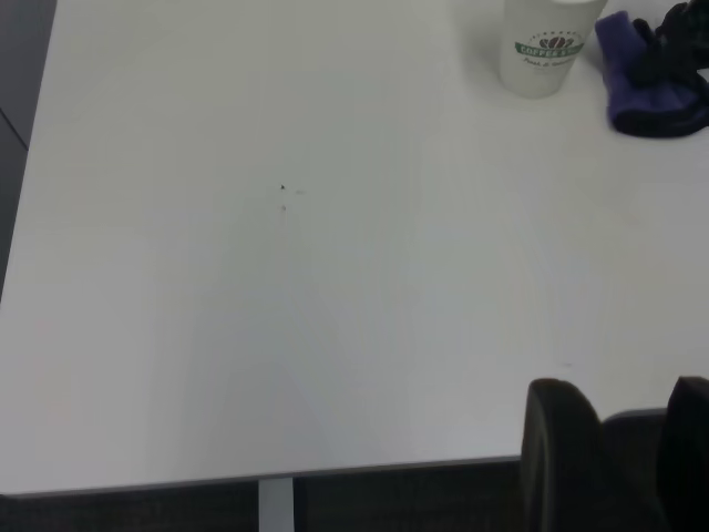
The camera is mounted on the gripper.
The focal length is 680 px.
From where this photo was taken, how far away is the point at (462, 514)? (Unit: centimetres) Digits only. 121.6
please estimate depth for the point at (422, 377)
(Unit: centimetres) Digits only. 50.2
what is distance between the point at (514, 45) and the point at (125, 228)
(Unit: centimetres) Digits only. 35.7
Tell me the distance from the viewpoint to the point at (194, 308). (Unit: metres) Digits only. 0.528
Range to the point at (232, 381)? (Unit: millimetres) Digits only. 502
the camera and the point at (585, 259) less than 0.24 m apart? no
